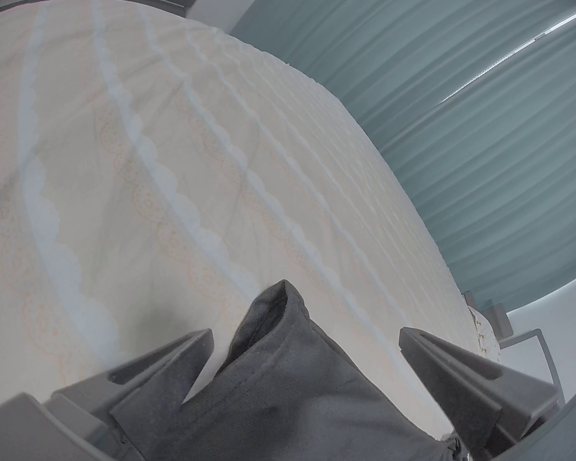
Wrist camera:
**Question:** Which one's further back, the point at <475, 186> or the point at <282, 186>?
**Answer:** The point at <475, 186>

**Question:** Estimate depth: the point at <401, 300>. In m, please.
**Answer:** Approx. 0.267 m

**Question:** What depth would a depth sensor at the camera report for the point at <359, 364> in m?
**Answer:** Approx. 0.149 m

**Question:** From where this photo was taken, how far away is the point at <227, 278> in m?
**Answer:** Approx. 0.119 m

